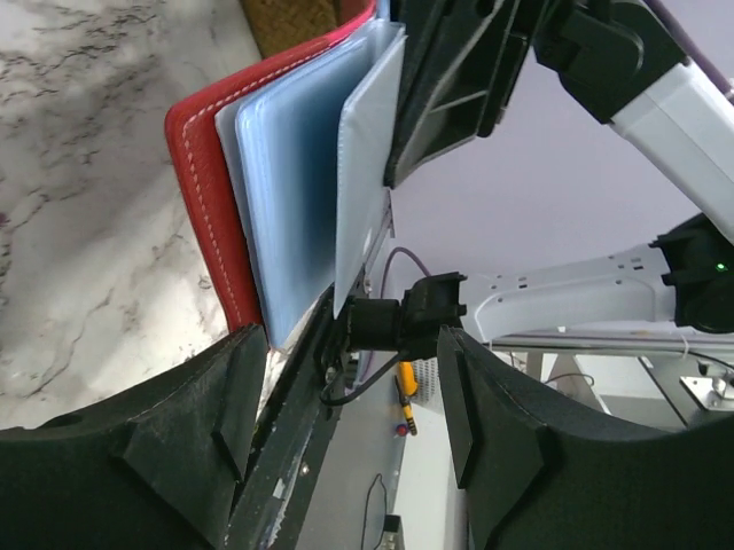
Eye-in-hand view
* **TCP lateral offset to the pale card at pixel 371,172:** right 0.7 cm
* **the card holder at pixel 207,195 fingertip range:** 6.5 cm
* **the pale card at pixel 371,172 offset from the fingertips along pointing direction:** 4.9 cm
